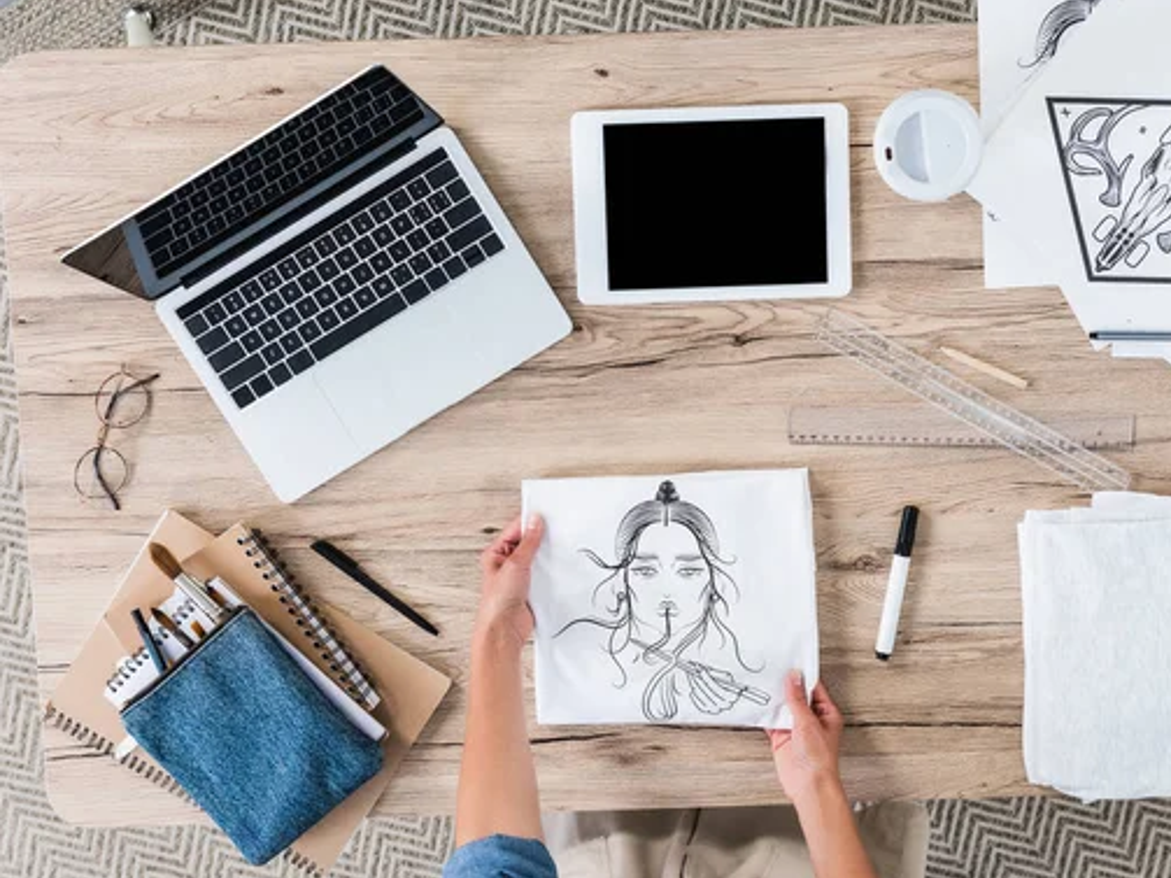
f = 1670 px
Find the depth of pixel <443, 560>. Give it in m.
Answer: 1.49 meters
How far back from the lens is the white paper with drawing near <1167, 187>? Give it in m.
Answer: 1.46 meters
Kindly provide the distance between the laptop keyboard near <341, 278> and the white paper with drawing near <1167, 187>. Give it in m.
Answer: 0.73 meters
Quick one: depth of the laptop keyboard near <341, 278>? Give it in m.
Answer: 1.45 meters
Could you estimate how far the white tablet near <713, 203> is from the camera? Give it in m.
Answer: 1.44 meters
